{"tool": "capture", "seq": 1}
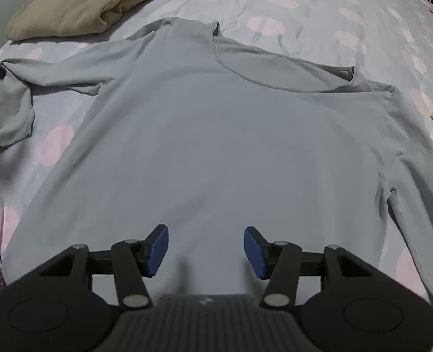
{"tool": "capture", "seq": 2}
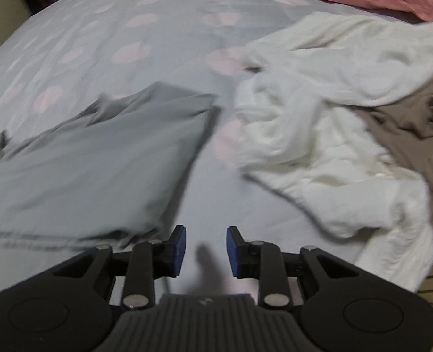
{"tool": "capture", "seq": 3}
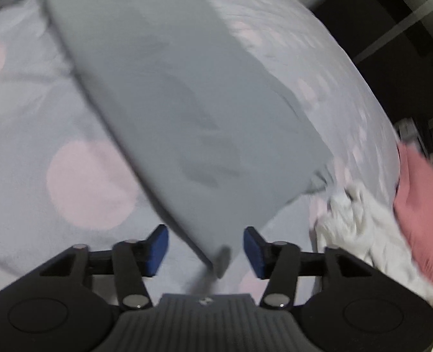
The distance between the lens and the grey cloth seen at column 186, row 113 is 224 millimeters.
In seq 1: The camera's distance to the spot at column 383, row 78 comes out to 319 millimeters.
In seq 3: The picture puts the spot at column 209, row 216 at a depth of 193 millimeters.
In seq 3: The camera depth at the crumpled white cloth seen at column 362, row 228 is 266 millimeters.
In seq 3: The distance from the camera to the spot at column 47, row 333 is 36 millimeters.
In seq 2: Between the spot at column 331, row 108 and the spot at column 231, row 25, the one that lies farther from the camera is the spot at column 231, row 25.
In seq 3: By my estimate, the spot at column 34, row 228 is 120 millimeters from the camera.
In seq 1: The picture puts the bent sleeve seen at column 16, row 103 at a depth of 301 millimeters.
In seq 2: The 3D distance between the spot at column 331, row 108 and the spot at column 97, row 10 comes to 729 millimeters.
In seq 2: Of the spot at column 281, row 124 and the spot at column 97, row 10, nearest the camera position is the spot at column 281, row 124.
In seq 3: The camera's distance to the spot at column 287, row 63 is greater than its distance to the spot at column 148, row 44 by 234 millimeters.
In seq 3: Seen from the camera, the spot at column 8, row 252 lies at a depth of 104 millimeters.
